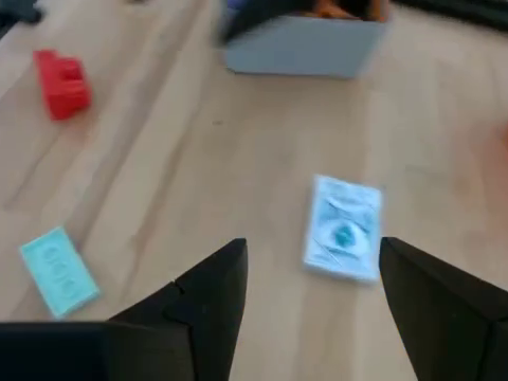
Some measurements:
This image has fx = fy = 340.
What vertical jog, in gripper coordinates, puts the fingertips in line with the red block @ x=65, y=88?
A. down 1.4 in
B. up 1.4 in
B. up 1.4 in
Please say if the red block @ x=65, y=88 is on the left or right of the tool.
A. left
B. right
A. left
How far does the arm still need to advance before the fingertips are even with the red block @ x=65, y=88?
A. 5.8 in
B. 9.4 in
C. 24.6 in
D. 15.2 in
B. 9.4 in
